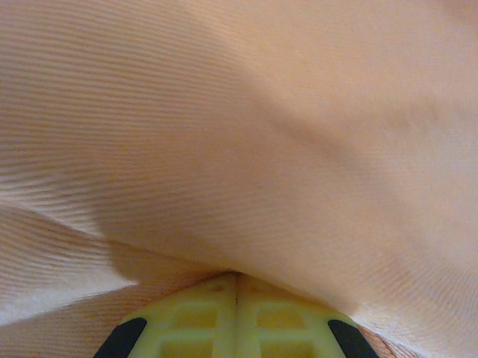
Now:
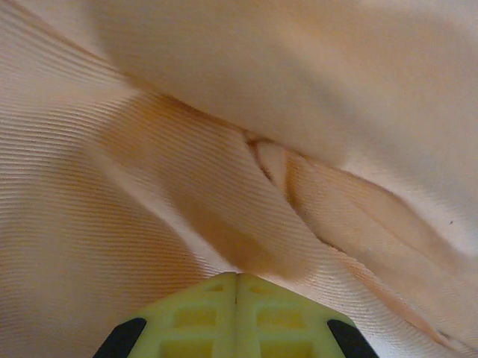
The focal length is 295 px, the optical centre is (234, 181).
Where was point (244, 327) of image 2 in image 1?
on the gripper
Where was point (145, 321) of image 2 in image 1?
on the gripper
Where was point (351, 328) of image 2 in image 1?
on the gripper
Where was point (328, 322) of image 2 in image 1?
on the gripper
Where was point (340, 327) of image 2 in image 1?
on the gripper
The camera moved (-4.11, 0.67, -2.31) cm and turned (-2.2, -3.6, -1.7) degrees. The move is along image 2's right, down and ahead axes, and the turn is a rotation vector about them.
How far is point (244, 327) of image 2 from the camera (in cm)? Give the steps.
Match in image 1: it moves with the camera, so can't triangulate
Depth ≈ 6.2 cm
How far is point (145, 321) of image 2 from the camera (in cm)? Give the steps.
Match in image 1: it moves with the camera, so can't triangulate
Depth ≈ 6.4 cm
